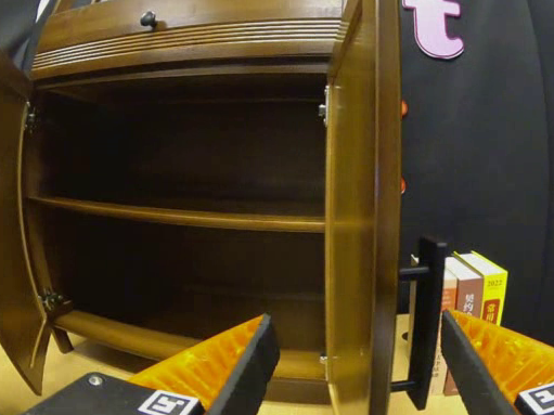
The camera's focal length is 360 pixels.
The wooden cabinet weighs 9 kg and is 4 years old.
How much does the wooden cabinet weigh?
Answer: The wooden cabinet weighs 9 kg.
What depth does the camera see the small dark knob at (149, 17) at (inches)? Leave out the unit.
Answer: 17.2
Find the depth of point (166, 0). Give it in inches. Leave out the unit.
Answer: 17.8
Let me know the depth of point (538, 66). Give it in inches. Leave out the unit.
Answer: 30.0
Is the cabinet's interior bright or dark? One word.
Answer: Dark
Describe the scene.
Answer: A brown wooden cabinet stands with its doors open, showing empty shelves inside. A few upright books sit to its right in front of a black backdrop, with a pink letter-like shape above. Two gripper fingers with orange pads reach in from the bottom of the view.
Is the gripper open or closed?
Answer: It is open.
